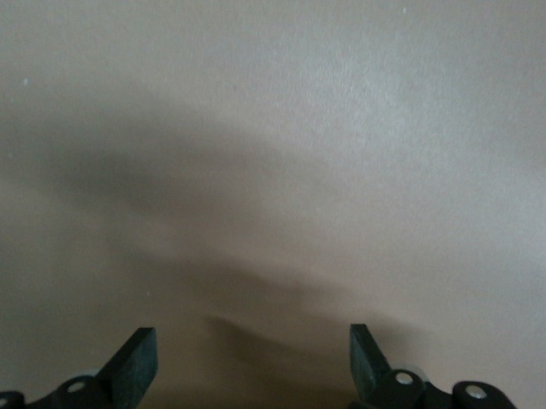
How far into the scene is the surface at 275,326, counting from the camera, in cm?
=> Approximately 18.4 centimetres.
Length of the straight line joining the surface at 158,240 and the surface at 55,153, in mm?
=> Approximately 63 millimetres.
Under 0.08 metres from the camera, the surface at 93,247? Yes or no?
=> No.
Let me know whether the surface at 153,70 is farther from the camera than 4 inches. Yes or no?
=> Yes.
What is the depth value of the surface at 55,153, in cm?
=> Approximately 15.6 centimetres.
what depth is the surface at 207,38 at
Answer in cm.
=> Approximately 14.6 centimetres.
